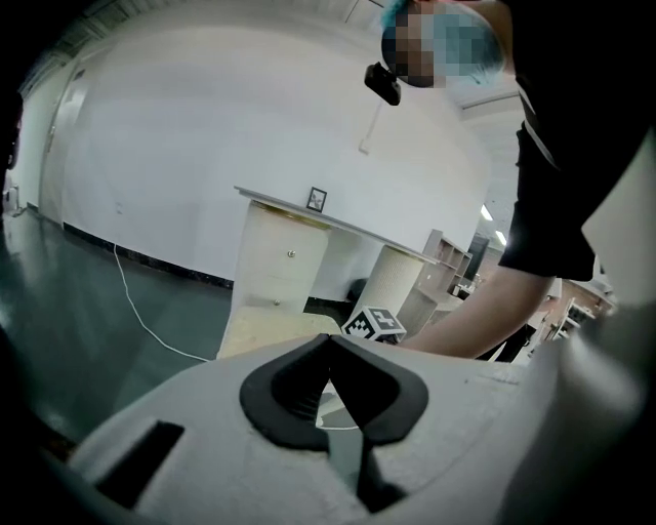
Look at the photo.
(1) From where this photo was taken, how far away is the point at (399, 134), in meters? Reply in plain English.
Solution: Depth: 0.99 meters.
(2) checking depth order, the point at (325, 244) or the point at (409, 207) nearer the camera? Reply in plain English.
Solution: Looks like the point at (325, 244).
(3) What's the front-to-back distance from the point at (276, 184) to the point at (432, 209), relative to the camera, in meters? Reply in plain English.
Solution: The point at (432, 209) sits 0.40 meters further back.
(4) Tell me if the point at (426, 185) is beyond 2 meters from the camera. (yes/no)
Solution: No
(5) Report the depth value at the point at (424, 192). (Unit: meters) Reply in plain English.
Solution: 1.24 meters from the camera.
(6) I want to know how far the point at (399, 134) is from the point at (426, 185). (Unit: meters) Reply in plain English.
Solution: Somewhere around 0.52 meters.
